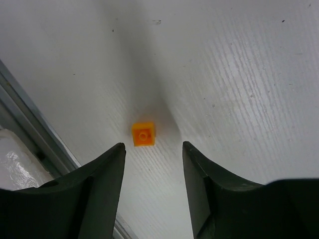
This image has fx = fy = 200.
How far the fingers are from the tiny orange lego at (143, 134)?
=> 0.012 meters
